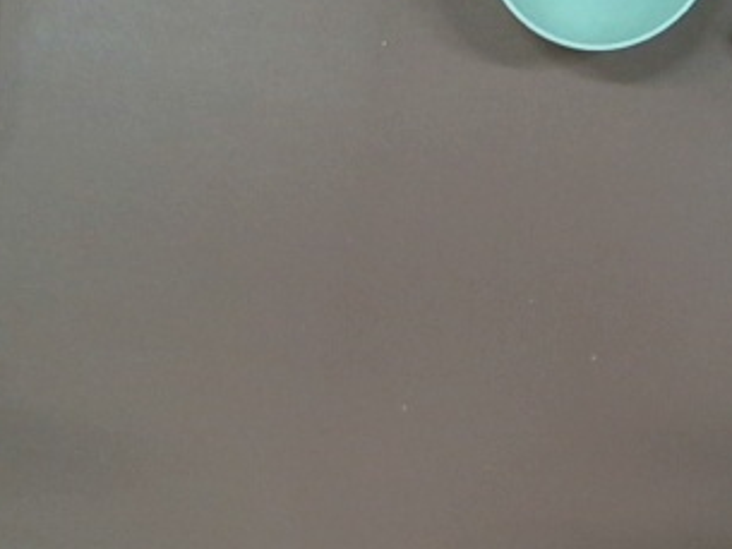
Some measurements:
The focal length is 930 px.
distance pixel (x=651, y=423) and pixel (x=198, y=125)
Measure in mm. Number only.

320

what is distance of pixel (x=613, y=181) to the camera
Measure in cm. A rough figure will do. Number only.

53

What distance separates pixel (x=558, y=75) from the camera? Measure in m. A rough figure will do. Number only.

0.53

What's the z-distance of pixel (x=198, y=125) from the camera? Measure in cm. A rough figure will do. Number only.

56

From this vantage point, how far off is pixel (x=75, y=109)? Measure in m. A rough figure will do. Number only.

0.57

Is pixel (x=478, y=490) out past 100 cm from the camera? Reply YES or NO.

NO

